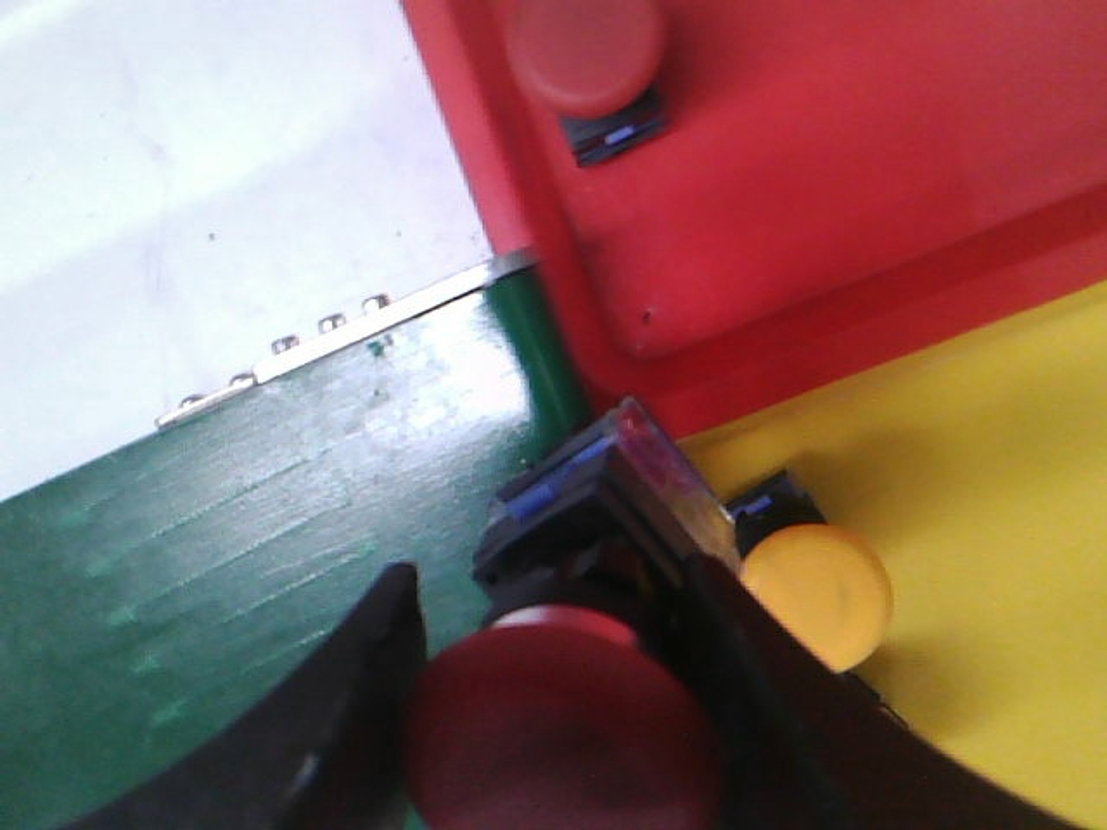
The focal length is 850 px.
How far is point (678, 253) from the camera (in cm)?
28.1
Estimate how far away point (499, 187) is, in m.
0.256
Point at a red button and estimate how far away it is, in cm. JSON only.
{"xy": [585, 56], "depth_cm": 20.5}
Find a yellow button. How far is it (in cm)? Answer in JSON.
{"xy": [817, 578], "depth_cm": 21.2}
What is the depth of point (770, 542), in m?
0.215
